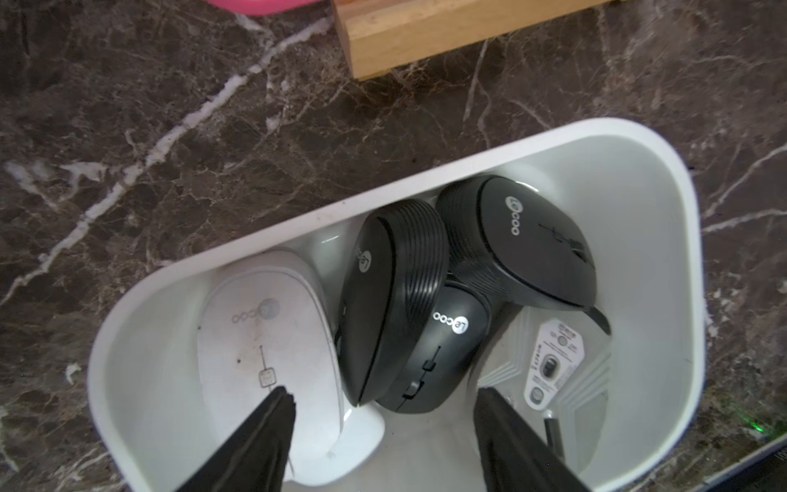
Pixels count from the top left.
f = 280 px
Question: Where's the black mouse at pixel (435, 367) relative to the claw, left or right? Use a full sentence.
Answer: From the hand's current position, the black mouse at pixel (435, 367) is to the right.

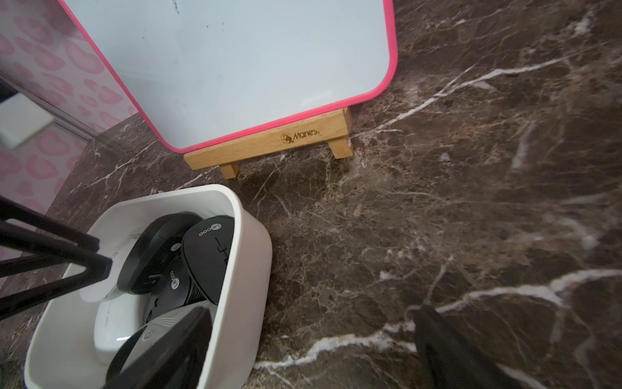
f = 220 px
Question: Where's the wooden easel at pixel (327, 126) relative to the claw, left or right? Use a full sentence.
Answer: From the hand's current position, the wooden easel at pixel (327, 126) is to the right.

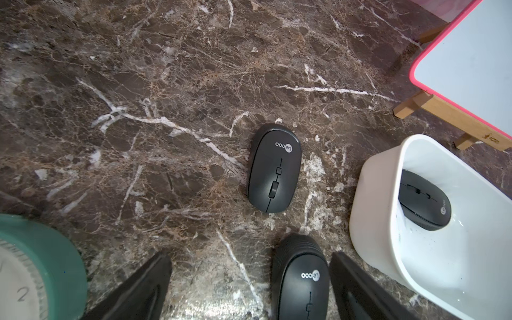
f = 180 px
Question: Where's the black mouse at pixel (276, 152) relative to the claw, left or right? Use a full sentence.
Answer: From the hand's current position, the black mouse at pixel (276, 152) is to the right.

